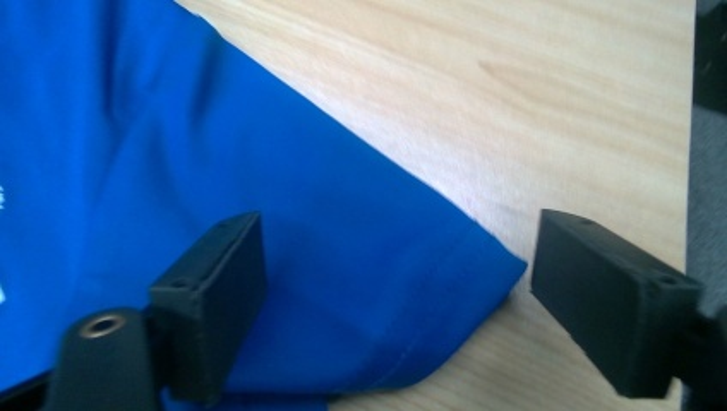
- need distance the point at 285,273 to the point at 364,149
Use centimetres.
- about 5.1 cm
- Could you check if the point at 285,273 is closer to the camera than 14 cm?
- yes
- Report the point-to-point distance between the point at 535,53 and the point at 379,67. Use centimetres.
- about 6.3 cm
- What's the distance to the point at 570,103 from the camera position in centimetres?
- about 13.8 cm
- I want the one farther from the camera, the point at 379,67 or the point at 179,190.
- the point at 379,67
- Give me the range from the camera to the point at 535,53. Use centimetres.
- about 14.5 cm
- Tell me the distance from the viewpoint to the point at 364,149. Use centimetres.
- about 12.3 cm
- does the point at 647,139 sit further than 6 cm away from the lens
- yes
